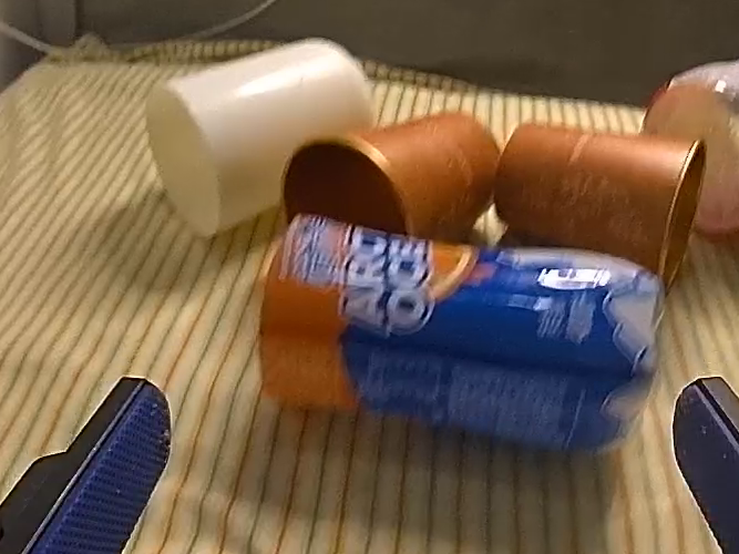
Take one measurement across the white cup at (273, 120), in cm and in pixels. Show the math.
Physical size ≈ 11.0 cm
Endpoints: (157, 172), (367, 80)
Apparent size = sqrt((367 - 157)^2 + (172 - 80)^2) = 229 px
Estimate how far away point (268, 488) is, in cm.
20.4
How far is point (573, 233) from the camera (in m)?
0.285
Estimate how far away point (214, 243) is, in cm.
30.4
